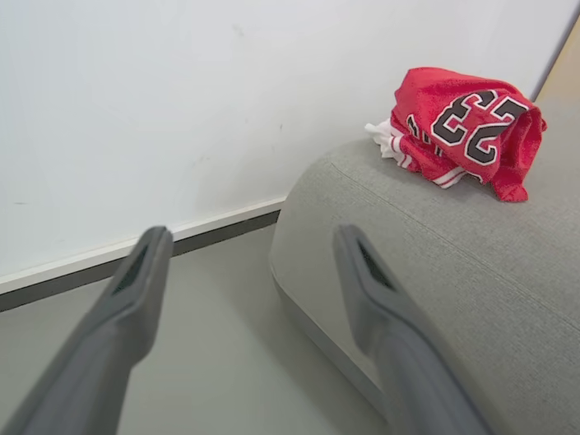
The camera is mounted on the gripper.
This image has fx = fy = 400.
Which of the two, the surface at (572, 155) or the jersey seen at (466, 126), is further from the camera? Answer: The surface at (572, 155).
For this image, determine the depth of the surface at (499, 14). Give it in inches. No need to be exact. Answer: 43 in.
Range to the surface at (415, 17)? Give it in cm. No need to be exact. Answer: 87 cm.
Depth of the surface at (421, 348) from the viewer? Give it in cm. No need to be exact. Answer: 7 cm.
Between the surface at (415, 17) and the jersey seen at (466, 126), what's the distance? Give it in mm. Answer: 531 mm.
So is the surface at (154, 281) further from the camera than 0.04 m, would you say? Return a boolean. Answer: True
